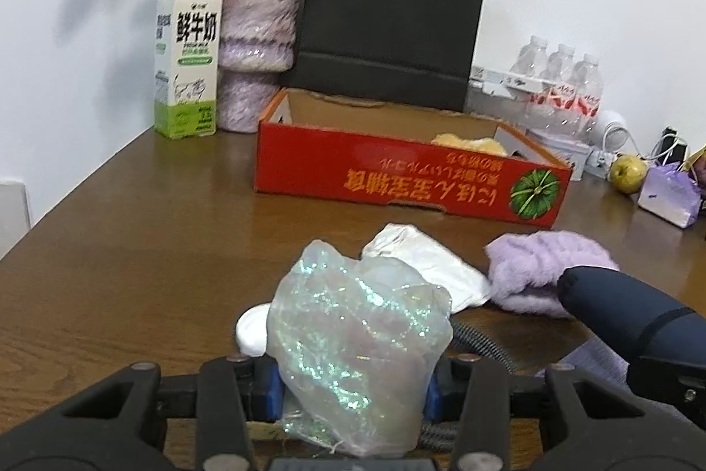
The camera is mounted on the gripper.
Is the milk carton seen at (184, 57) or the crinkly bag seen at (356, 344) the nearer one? The crinkly bag is nearer.
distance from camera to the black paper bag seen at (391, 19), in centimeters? Maybe 55.8cm.
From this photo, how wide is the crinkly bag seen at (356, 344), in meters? About 0.048m.
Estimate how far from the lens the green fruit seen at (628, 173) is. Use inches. Somewhere near 24.7in.
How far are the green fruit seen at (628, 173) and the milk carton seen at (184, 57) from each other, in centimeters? Around 70.9cm, point to point.
